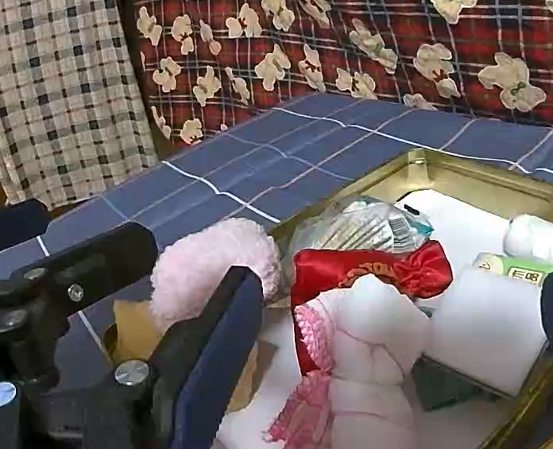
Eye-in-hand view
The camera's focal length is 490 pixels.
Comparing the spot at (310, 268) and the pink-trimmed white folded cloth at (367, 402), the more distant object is the spot at (310, 268).
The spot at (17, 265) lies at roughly 447 mm from the camera.
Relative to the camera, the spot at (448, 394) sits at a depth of 233 mm.
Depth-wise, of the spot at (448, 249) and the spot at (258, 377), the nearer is the spot at (258, 377).
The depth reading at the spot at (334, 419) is 199 mm.
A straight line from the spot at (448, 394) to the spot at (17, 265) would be 413 mm long.
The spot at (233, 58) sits 818 mm from the camera.
